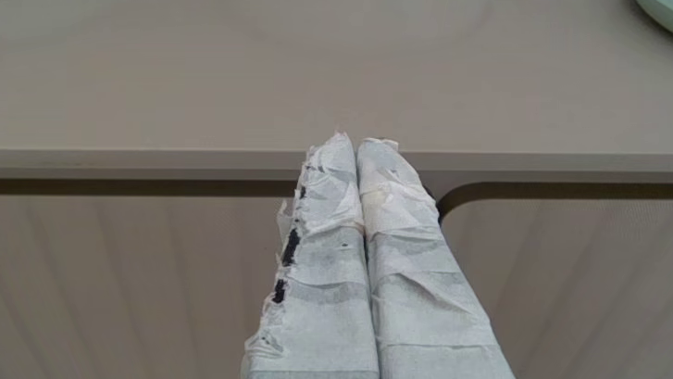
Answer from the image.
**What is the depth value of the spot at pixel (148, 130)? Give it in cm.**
37.0 cm

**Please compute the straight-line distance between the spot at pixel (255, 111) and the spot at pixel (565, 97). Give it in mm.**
208 mm

